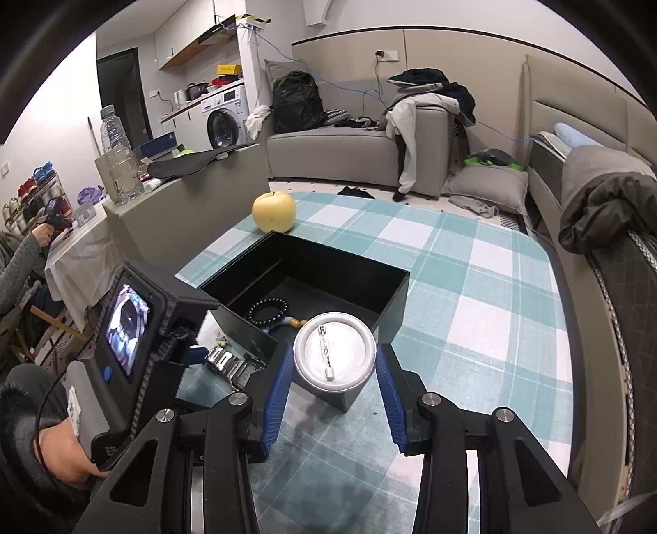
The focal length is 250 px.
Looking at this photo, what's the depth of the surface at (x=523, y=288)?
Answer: Somewhere near 0.28 m.
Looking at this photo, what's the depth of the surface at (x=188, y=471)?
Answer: Somewhere near 0.05 m.
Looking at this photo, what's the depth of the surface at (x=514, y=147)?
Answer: Somewhere near 1.25 m.
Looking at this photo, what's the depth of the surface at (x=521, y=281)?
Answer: Somewhere near 0.29 m.
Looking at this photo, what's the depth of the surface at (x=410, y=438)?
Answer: Somewhere near 0.06 m.
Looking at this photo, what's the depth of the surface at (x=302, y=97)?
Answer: Somewhere near 1.29 m.
